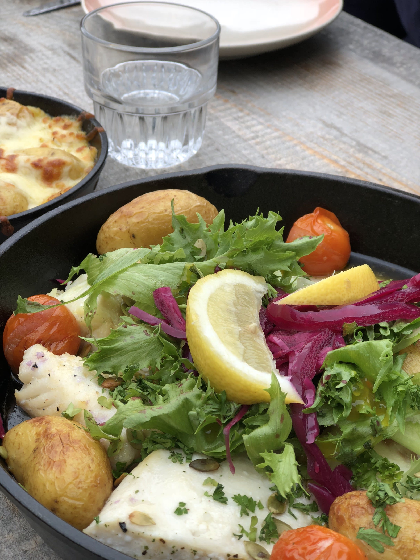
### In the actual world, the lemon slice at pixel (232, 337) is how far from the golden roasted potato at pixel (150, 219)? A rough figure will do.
10 cm

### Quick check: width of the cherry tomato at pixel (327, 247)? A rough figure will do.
3 cm

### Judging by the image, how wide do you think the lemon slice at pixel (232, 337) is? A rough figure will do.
3 cm

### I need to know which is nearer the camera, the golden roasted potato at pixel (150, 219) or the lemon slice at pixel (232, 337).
The lemon slice

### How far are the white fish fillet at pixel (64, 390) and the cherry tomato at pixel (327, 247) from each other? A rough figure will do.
16 cm

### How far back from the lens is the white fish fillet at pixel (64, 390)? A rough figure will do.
34 cm

